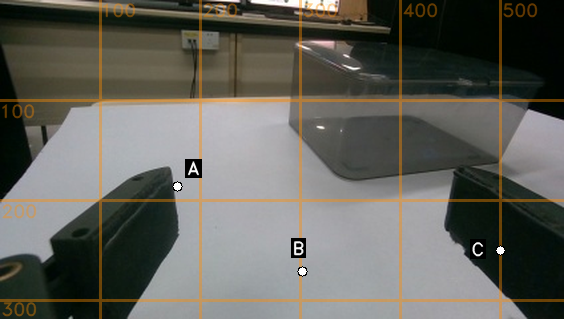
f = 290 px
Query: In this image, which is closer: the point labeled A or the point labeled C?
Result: Out of the point labeled A and the point labeled C, closest to the camera is the point labeled C.
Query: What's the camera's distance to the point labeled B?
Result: Looking through the camera, the point labeled B is about 18 cm away.
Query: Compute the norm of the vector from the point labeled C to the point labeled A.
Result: The point labeled C and the point labeled A sit about 23 cm from each other.
